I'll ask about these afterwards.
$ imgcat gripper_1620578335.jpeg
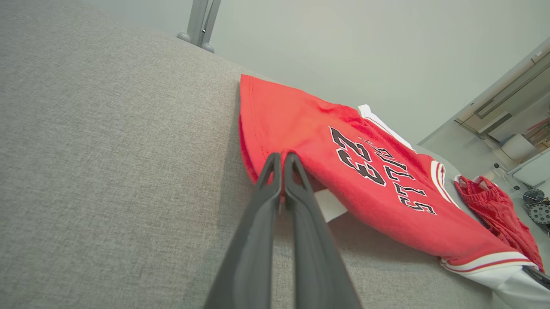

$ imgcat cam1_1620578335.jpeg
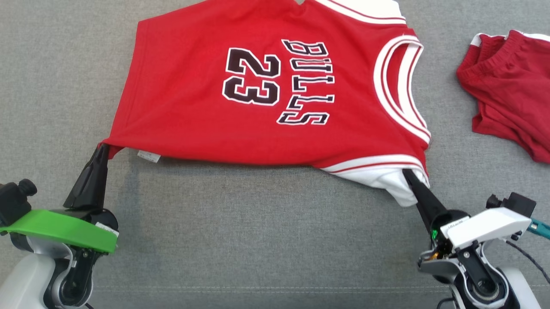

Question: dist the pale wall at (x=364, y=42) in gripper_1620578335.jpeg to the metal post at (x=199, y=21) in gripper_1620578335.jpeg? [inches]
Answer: Approximately 18.8in

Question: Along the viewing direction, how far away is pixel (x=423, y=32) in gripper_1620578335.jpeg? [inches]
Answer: Approximately 23.1in

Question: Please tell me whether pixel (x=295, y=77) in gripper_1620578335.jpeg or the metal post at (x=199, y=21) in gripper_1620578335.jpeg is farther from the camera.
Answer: Pixel (x=295, y=77) in gripper_1620578335.jpeg

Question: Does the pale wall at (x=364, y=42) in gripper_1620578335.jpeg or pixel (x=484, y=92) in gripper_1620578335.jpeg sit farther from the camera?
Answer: Pixel (x=484, y=92) in gripper_1620578335.jpeg

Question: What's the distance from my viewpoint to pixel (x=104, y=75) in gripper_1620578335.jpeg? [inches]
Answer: Approximately 7.8in

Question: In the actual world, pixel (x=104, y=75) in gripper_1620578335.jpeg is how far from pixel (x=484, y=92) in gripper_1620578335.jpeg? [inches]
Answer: Approximately 41.2in

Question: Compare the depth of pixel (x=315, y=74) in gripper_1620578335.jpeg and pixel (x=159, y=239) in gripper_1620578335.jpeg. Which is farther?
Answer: Pixel (x=315, y=74) in gripper_1620578335.jpeg

